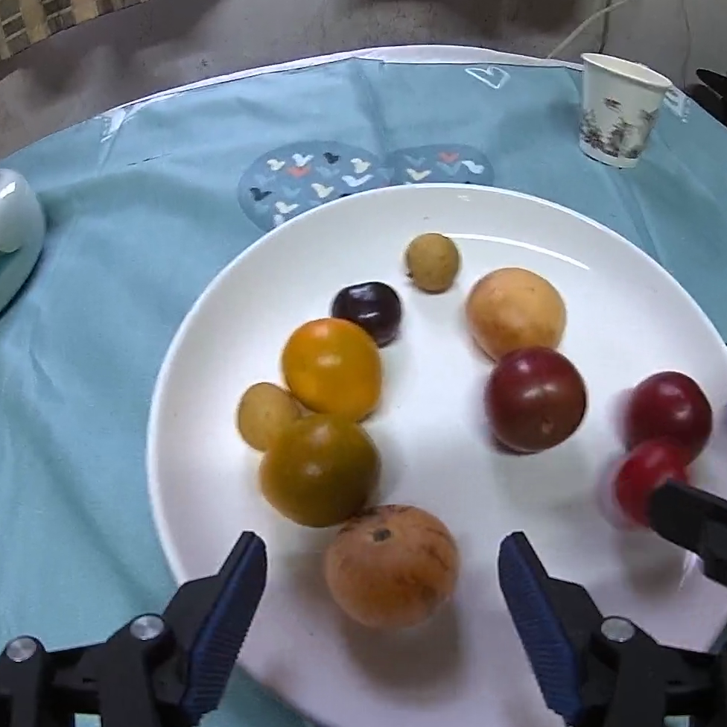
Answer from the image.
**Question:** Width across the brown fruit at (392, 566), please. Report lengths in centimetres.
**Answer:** Something like 4.1 centimetres.

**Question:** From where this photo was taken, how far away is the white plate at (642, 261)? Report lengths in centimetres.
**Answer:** It's 19.7 centimetres away.

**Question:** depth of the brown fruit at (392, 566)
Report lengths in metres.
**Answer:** It's 0.125 metres away.

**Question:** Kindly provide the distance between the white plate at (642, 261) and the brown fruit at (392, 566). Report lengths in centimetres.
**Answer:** Straight line: 19.4 centimetres.

